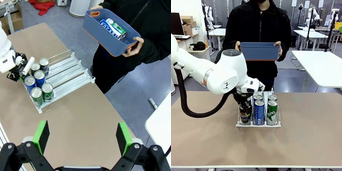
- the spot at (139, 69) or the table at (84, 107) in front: the table at (84, 107)
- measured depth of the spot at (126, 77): 206 centimeters
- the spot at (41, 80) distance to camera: 58 centimeters
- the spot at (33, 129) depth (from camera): 59 centimeters
